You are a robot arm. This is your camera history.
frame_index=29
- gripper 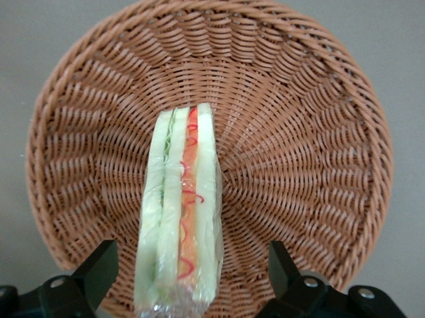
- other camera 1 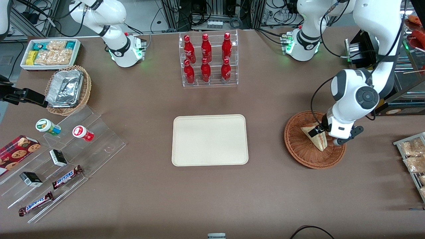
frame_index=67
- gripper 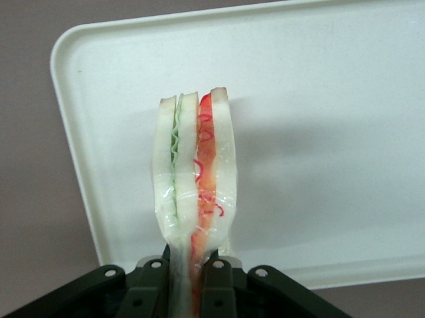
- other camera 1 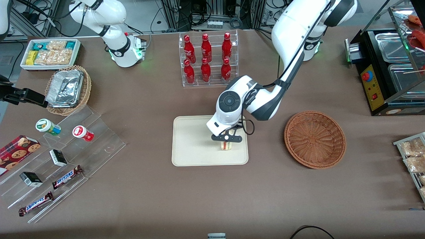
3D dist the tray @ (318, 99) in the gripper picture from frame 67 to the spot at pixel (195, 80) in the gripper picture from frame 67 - 10.9cm
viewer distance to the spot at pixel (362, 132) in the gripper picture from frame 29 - 20.0cm
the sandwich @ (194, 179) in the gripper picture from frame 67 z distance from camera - 12.7cm
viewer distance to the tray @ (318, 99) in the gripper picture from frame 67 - 22.7cm
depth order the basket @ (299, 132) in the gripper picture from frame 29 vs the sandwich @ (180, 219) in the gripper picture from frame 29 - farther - the basket
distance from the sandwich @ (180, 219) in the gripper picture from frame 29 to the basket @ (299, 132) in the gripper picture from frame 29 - 14.0cm
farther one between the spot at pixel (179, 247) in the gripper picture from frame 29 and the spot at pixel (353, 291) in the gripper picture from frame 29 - the spot at pixel (179, 247) in the gripper picture from frame 29
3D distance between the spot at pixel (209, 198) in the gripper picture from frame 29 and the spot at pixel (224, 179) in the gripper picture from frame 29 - 7.9cm
